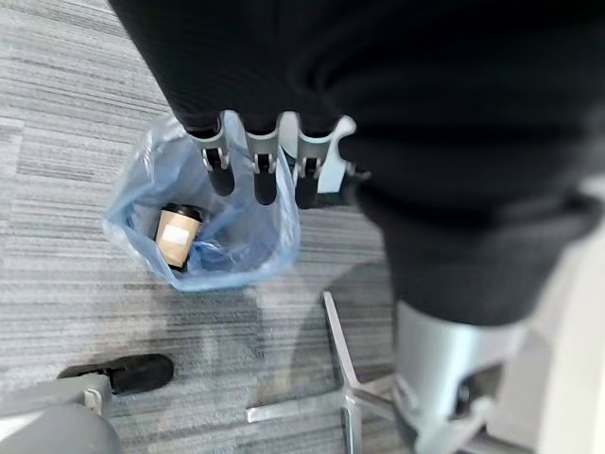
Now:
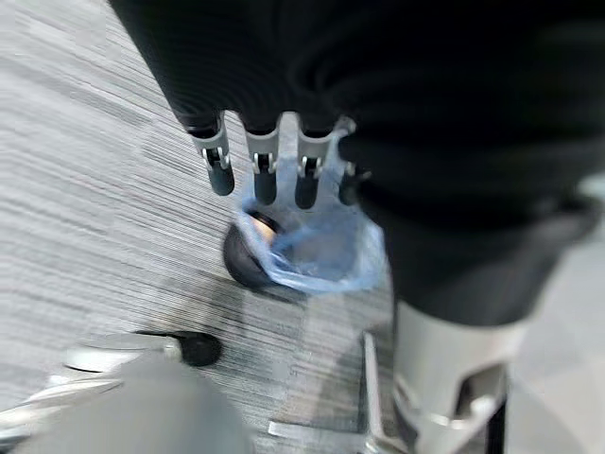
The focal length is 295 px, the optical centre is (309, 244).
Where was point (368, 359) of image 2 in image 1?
[331, 318]
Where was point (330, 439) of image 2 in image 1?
[312, 403]
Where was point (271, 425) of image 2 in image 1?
[249, 412]
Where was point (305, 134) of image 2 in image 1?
on the gripper
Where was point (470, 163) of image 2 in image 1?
on the gripper
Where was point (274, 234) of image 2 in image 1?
[198, 222]
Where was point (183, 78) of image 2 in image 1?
on the gripper
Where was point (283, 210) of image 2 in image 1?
[198, 196]
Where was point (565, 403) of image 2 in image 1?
hidden
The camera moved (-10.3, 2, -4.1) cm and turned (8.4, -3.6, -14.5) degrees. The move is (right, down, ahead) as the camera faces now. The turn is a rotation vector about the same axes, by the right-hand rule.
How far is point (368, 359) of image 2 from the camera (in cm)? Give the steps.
In image 1: (331, 318)
Lens distortion: small
Without the rotation = (331, 318) rotated by (-8.4, 3.6, 14.5) degrees = (325, 372)
Parallax in x = 325 - 368 = -43 px
Pixels from centre = 325 - 309 = 16 px
Depth = (focal length * move right - pixels from centre * move ahead) / parallax = (295 * (-10.3) - 16 * (-4.1)) / (-43) = (-3038.5 - (-65.6)) / (-43) = -2972.9 / (-43) = 69.1 cm
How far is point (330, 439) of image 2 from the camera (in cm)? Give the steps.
In image 1: (312, 403)
Lens distortion: small
Without the rotation = (312, 403) rotated by (-8.4, 3.6, 14.5) degrees = (282, 461)
Parallax in x = 282 - 330 = -48 px
Pixels from centre = 282 - 309 = -27 px
Depth = (focal length * move right - pixels from centre * move ahead) / parallax = (295 * (-10.3) - (-27) * (-4.1)) / (-48) = (-3038.5 - 110.7) / (-48) = -3149.2 / (-48) = 65.6 cm
